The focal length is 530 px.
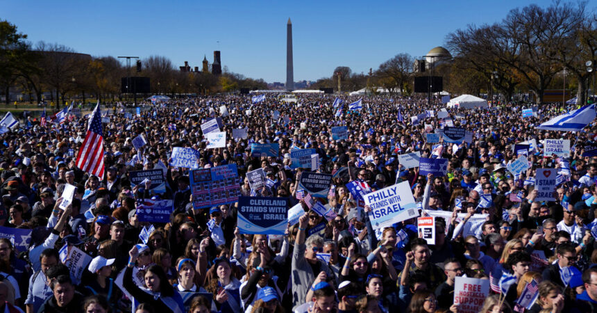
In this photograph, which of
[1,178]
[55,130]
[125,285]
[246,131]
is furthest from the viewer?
[55,130]

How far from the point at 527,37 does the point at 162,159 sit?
148ft

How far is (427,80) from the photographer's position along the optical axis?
52.6 m

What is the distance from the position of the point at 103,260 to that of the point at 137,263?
40 centimetres

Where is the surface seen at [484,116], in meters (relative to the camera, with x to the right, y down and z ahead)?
(12.25, -2.62, 34.81)

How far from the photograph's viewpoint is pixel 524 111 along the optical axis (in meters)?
28.0

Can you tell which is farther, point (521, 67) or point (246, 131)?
point (521, 67)

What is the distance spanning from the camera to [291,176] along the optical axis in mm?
12508

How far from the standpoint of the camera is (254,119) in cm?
3083

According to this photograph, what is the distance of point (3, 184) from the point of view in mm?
9805

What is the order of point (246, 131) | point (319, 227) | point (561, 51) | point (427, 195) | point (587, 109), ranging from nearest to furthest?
point (319, 227), point (427, 195), point (587, 109), point (246, 131), point (561, 51)

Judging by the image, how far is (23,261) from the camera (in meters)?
5.61

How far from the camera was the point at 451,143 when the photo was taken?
17.6m

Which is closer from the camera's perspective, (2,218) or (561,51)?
(2,218)

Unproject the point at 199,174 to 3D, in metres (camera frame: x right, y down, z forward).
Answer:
(-1.59, 0.30, 8.49)

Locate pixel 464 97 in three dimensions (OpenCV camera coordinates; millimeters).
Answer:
(14778, -5214, 47062)

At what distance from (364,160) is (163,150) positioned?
5.22 metres

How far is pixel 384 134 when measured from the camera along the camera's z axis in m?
20.4

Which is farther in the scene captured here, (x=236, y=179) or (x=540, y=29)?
(x=540, y=29)

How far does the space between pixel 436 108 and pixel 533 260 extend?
39.5m

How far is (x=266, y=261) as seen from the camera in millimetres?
5199

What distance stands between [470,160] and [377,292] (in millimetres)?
9995

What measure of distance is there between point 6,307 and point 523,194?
834 cm
